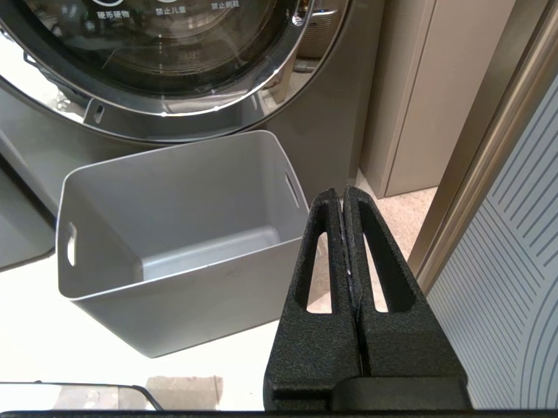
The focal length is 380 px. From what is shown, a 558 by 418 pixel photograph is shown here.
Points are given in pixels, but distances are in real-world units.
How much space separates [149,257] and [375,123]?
57.8cm

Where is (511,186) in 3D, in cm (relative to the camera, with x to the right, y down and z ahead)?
(23.6, -2.3, 35.9)

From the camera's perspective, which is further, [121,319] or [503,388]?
[121,319]

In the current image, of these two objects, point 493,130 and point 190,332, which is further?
point 190,332

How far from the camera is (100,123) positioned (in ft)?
2.02

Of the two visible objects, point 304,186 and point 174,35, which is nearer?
point 174,35

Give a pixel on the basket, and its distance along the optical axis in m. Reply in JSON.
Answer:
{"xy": [168, 314], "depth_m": 0.601}

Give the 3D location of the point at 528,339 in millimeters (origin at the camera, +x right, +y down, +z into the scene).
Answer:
(268, 140, 376)

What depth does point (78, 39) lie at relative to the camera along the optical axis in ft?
1.71

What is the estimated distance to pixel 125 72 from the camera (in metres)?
0.57

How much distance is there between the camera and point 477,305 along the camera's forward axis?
0.47m

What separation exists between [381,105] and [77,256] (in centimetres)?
61.5

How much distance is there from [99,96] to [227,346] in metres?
0.49

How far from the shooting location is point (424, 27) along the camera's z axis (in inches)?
23.29

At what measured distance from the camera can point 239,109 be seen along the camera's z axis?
63.9cm

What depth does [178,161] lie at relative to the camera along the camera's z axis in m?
0.69

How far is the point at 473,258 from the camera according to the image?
1.487 feet

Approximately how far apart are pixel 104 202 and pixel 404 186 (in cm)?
66.0
